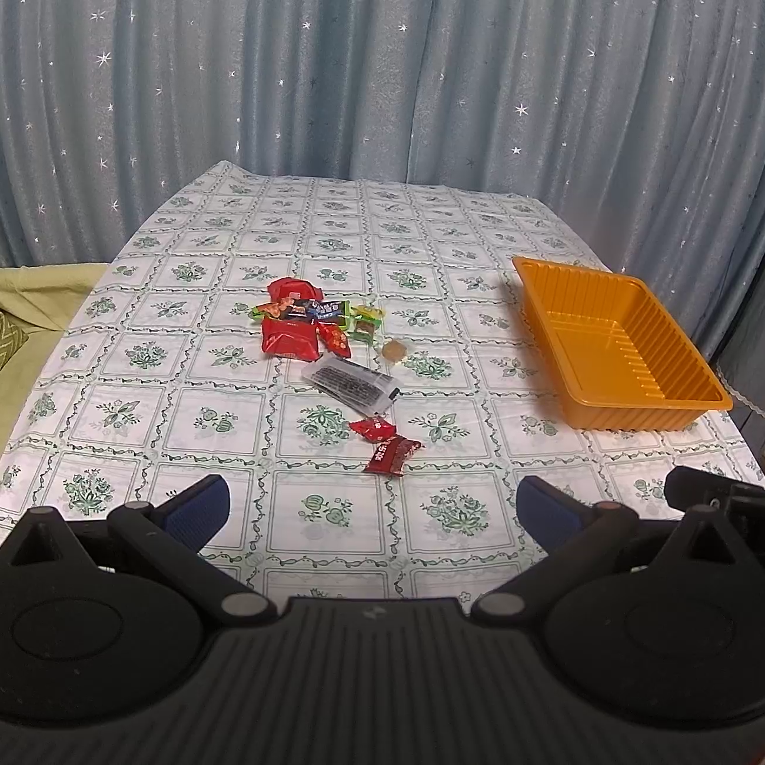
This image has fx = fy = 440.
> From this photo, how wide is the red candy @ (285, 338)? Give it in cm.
3.8 cm or so.
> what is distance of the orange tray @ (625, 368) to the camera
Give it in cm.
Depth: 49.0 cm.
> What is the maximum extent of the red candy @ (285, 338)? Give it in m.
Estimated 0.057 m.
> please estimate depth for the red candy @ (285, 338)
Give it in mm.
Roughly 430 mm from the viewpoint.
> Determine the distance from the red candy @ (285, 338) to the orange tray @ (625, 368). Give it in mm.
410 mm or so.
